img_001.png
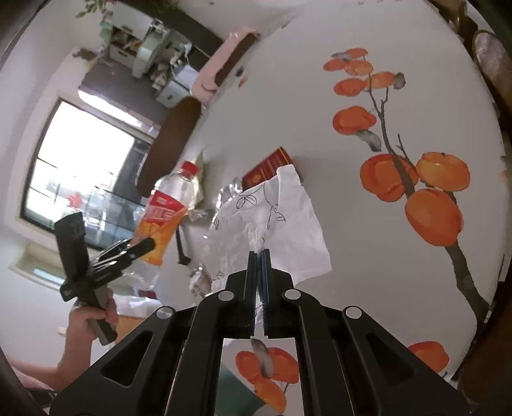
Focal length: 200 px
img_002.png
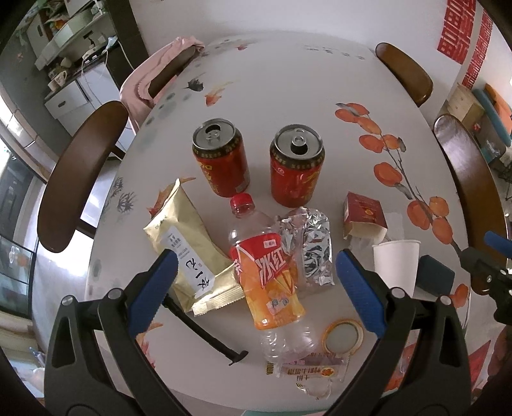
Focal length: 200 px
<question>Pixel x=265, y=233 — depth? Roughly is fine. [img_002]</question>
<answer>221mm from the camera.</answer>
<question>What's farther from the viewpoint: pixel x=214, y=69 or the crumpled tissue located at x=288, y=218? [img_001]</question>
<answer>It would be pixel x=214, y=69.</answer>
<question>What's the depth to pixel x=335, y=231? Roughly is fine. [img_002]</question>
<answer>The camera is 272mm from pixel x=335, y=231.</answer>
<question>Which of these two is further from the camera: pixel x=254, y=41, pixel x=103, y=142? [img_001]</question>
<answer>Pixel x=103, y=142 is farther.</answer>
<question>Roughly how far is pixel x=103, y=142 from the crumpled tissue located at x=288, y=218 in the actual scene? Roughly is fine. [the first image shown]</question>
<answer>I get 3053mm.</answer>
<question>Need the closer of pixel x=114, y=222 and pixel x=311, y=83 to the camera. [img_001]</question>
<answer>Pixel x=311, y=83, I think.</answer>
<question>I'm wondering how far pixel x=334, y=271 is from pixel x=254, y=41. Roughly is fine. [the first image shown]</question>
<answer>Around 1017mm, point to point.</answer>
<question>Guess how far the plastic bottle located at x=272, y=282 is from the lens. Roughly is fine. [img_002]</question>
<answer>Somewhere near 193mm.</answer>
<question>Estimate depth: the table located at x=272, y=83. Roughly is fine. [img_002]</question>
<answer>Its depth is about 459mm.</answer>
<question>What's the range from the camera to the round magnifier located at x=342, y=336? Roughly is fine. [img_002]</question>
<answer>203mm from the camera.</answer>
